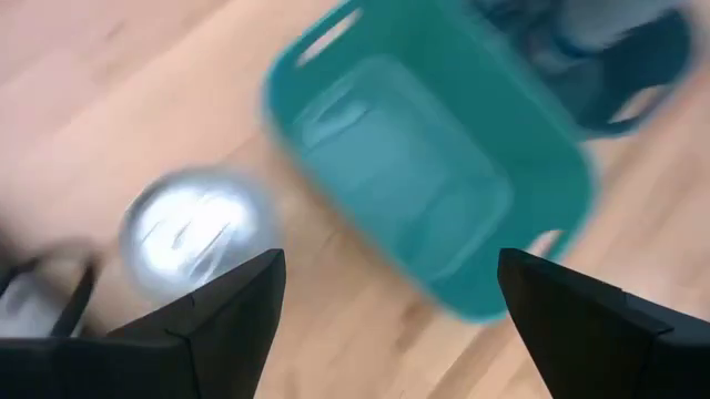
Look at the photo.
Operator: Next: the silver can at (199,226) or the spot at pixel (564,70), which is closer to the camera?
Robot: the silver can at (199,226)
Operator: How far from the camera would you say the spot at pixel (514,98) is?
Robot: 24.7 cm
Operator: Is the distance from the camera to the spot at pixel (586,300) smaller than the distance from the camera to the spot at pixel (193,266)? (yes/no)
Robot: yes
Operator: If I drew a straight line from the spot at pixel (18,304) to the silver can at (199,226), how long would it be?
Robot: 16.1 cm
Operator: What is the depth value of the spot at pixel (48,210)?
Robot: 24.1 cm
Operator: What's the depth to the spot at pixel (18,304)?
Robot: 21.1 cm
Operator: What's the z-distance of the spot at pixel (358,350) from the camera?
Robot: 27.3 cm
